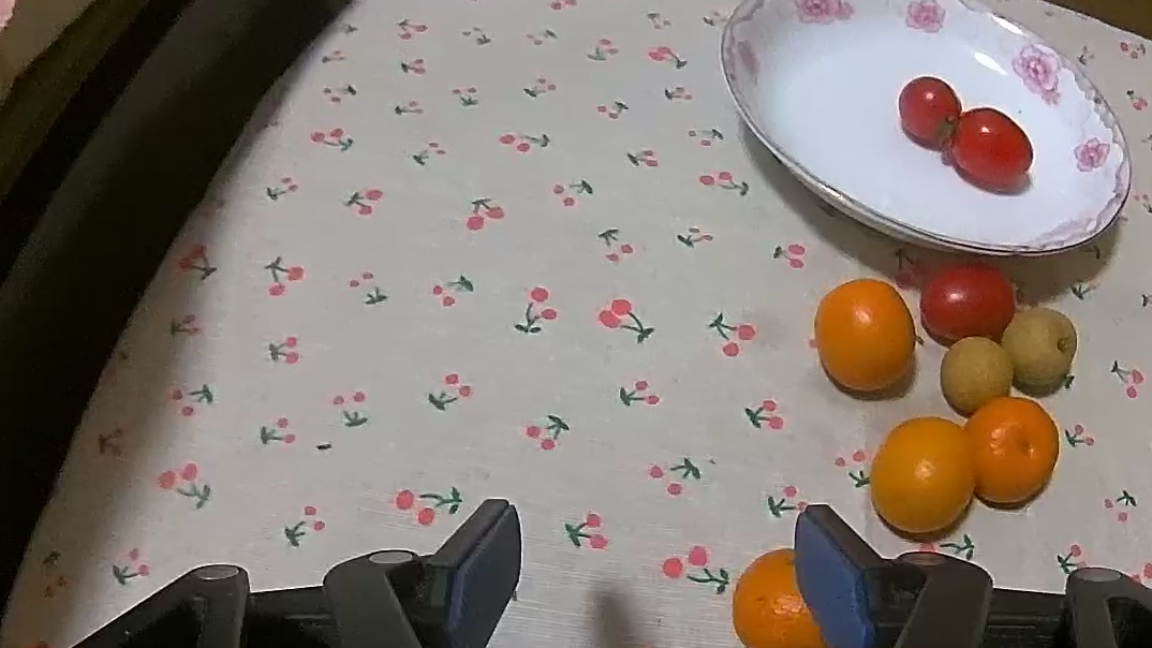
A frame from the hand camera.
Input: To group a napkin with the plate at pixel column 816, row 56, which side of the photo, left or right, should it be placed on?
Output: Right.
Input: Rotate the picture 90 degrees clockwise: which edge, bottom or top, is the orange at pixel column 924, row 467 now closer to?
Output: Bottom.
